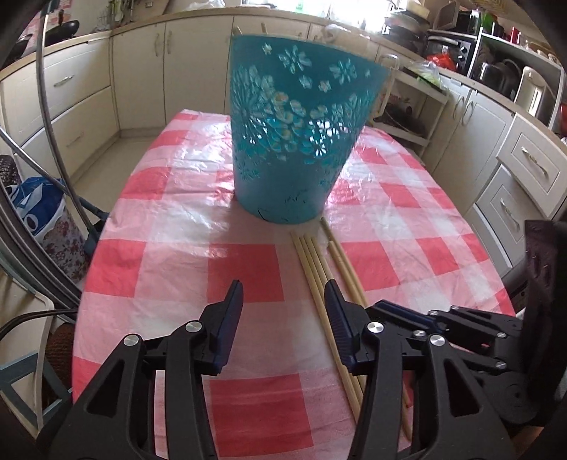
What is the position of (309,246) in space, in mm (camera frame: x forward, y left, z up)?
(199, -25, -15)

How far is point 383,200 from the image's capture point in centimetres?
27.4

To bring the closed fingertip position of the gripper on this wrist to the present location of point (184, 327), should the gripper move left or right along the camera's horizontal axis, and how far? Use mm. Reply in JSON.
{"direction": "left", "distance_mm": 39}

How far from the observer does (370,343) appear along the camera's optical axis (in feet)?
0.233

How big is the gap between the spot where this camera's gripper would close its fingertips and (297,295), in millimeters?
38

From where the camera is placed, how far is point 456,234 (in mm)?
254

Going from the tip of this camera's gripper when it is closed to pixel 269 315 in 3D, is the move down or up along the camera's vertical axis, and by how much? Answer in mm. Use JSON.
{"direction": "down", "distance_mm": 26}

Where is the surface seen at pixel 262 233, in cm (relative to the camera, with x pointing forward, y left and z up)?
(20.0, 1.8, -0.3)

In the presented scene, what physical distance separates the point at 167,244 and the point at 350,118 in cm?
17.6

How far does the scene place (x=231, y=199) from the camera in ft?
0.731

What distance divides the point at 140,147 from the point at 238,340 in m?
1.353

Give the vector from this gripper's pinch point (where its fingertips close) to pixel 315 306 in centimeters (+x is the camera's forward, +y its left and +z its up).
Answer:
(2.9, -2.6, -2.4)

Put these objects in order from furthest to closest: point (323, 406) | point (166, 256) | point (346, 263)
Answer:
1. point (346, 263)
2. point (166, 256)
3. point (323, 406)

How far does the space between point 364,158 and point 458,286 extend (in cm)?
25.6

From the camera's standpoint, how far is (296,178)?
0.168 metres

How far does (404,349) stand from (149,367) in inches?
3.86

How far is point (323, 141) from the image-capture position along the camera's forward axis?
144 millimetres

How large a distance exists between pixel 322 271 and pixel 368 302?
0.049 m

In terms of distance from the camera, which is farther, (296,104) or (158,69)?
(158,69)

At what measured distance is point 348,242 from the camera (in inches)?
8.32

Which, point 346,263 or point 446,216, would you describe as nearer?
point 346,263

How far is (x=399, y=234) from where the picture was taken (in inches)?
9.17

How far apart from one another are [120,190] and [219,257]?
0.964 meters

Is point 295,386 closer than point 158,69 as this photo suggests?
Yes

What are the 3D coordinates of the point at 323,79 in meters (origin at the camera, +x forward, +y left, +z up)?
(0.106, -0.024, 0.090)

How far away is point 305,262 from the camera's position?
18.6 centimetres

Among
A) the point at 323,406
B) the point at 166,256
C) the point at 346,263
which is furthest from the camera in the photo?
the point at 346,263
